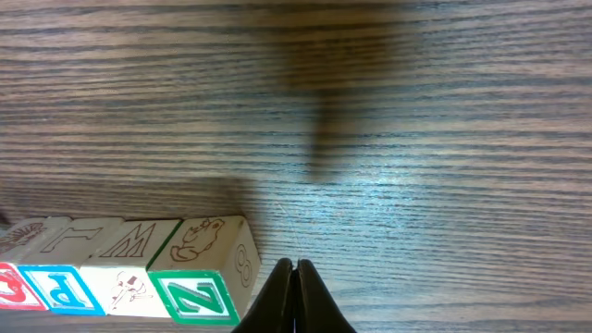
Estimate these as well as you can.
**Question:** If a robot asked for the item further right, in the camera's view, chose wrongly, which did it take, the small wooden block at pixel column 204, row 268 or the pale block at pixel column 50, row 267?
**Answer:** The pale block

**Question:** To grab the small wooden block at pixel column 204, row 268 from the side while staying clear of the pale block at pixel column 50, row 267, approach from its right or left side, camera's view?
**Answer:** Right

